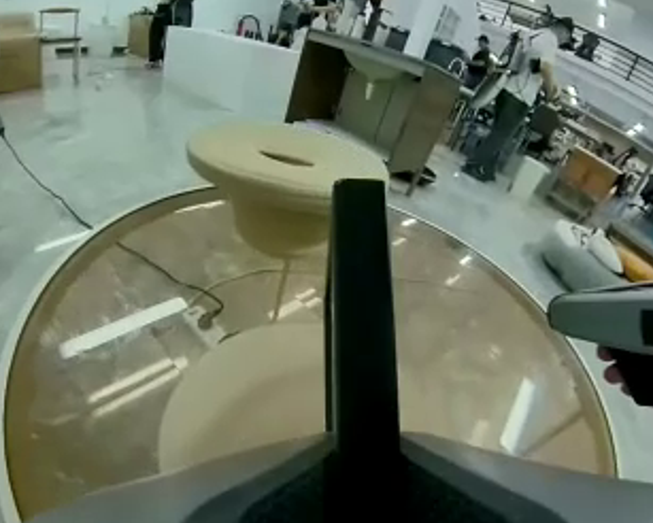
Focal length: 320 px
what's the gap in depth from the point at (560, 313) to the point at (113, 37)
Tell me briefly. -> Depth difference is 3.84 m.
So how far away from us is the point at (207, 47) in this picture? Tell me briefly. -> About 2.57 m from the camera.
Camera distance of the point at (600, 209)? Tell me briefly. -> The point at (600, 209) sits about 3.28 m away.
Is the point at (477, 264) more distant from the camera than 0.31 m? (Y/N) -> Y
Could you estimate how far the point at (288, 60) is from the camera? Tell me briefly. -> 2.63 m from the camera.
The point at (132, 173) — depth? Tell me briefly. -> About 1.37 m from the camera.
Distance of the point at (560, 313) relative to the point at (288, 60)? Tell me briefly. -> My estimate is 3.10 m.
